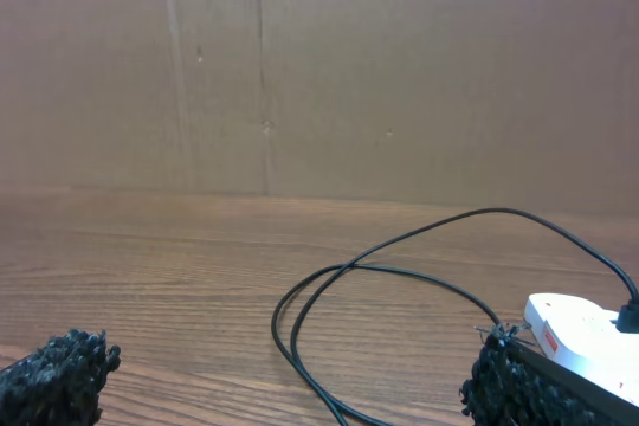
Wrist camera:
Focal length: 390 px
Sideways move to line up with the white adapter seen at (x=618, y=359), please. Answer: The arm's lateral step to align the jaws with the white adapter seen at (x=618, y=359) is 21.6cm to the right.
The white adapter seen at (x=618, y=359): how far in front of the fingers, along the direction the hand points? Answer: To be level with the white adapter seen at (x=618, y=359), the gripper must still advance 12.1cm.
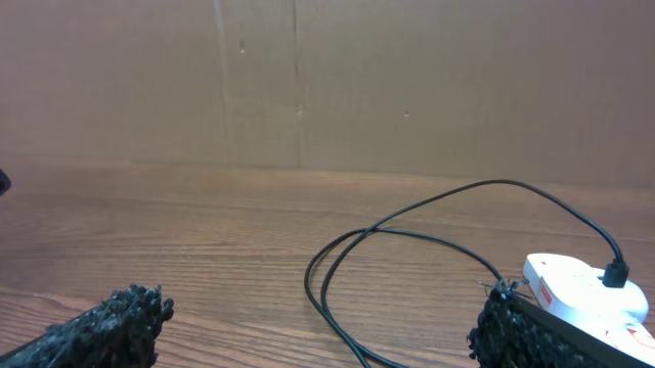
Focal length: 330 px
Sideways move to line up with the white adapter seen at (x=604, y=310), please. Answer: The arm's lateral step to align the jaws with the white adapter seen at (x=604, y=310) is 21.7cm to the right.
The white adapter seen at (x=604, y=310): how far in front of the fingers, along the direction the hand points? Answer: To be level with the white adapter seen at (x=604, y=310), the gripper must still advance 12.1cm.
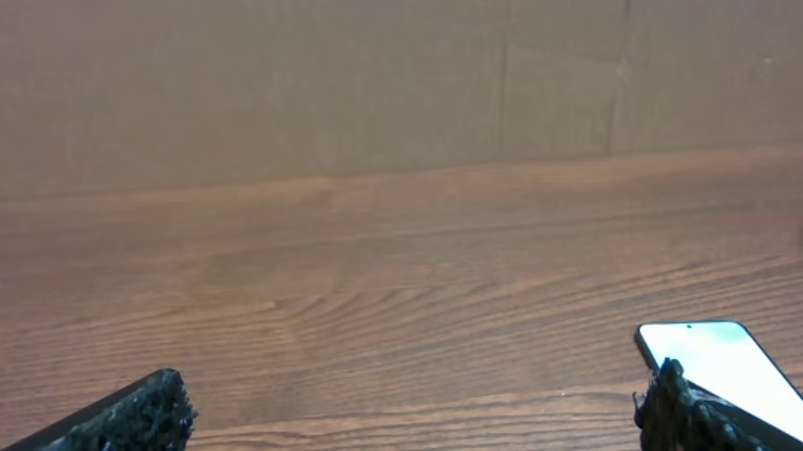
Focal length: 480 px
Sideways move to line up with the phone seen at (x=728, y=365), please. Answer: The arm's lateral step to align the jaws with the phone seen at (x=728, y=365) is 19.5cm to the right.
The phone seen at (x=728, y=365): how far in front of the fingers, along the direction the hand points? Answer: To be level with the phone seen at (x=728, y=365), the gripper must still advance 16.6cm.
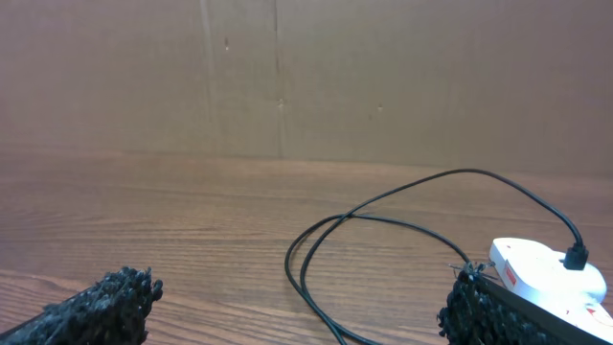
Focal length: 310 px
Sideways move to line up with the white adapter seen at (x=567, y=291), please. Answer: The arm's lateral step to align the jaws with the white adapter seen at (x=567, y=291) is 21.8cm to the right.
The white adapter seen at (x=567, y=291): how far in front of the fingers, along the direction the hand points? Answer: To be level with the white adapter seen at (x=567, y=291), the gripper must still advance 12.1cm.
